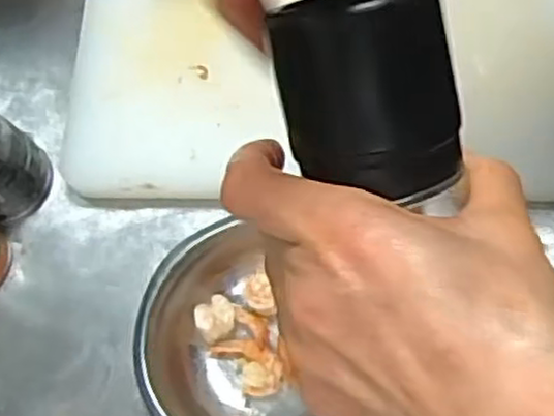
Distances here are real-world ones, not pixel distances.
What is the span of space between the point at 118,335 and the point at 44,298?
5.8 centimetres

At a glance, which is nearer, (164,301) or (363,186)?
(363,186)

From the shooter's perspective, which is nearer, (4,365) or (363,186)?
(363,186)

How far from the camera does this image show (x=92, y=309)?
1.507 ft

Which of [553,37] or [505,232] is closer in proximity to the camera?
[505,232]

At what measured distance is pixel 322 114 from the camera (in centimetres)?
20.6

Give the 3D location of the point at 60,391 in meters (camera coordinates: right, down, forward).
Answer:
(-0.125, 0.107, 0.444)

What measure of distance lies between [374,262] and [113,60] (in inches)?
14.24

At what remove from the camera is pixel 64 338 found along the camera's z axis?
0.457 m

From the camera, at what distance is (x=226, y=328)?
436mm

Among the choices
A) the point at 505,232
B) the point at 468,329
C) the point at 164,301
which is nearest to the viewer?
the point at 468,329

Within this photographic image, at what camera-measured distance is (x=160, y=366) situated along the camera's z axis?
0.411m

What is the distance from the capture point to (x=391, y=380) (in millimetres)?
188

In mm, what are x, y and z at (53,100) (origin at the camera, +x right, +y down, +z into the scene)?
(-147, -70, 516)

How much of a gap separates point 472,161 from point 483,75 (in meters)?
0.250

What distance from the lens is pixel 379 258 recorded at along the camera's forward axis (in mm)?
188

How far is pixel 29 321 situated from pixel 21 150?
103 millimetres

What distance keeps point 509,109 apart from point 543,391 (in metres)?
0.318

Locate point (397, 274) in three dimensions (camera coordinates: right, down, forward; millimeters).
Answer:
(31, 17, 186)

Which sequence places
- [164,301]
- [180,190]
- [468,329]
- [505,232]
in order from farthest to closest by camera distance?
[180,190] → [164,301] → [505,232] → [468,329]

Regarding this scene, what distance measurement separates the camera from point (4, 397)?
44.7cm

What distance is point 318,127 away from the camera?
20.6 cm

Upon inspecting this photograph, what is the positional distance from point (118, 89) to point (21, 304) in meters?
0.149
